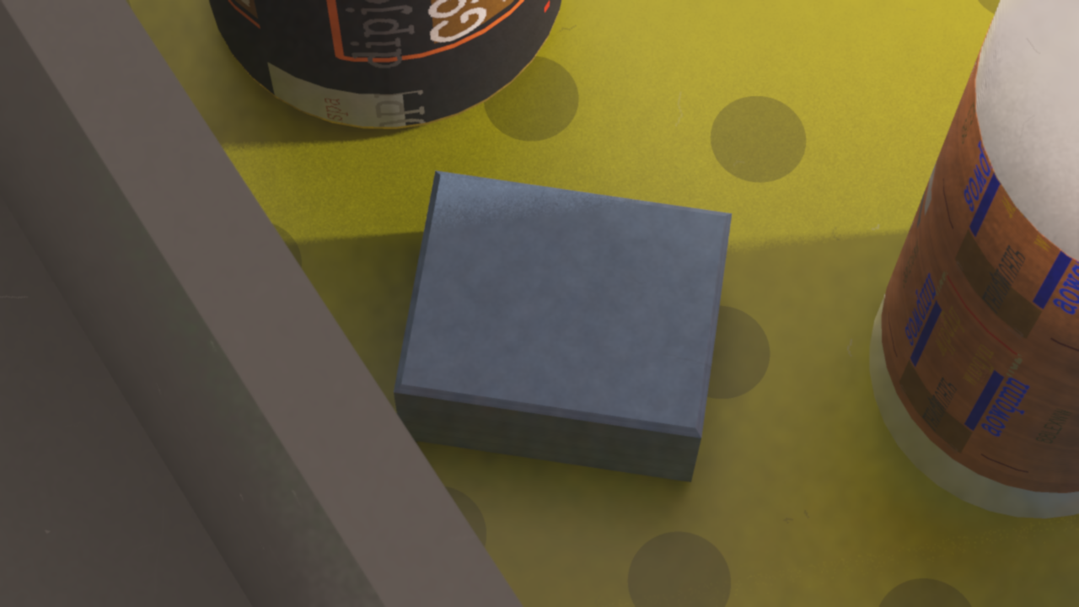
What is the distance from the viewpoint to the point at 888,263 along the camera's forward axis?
412 millimetres

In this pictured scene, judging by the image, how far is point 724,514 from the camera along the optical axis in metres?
0.40

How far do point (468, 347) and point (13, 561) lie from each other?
3.33 inches

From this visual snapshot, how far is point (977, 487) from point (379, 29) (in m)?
0.12

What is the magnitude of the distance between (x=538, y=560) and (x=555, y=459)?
0.057 ft

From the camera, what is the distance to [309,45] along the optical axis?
0.39 m

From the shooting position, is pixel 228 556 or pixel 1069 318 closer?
pixel 1069 318

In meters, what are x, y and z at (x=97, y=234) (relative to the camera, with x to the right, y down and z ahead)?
(-0.044, -0.007, 0.229)

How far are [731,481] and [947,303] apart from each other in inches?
2.60

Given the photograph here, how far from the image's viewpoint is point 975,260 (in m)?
0.33

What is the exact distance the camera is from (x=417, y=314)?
0.38 metres

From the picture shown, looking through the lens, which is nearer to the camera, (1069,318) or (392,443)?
(392,443)

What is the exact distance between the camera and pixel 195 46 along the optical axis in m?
0.43

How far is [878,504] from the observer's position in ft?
1.30

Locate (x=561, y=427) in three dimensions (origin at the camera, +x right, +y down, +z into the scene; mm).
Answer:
(4, 20, 380)

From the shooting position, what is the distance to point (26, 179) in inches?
11.74
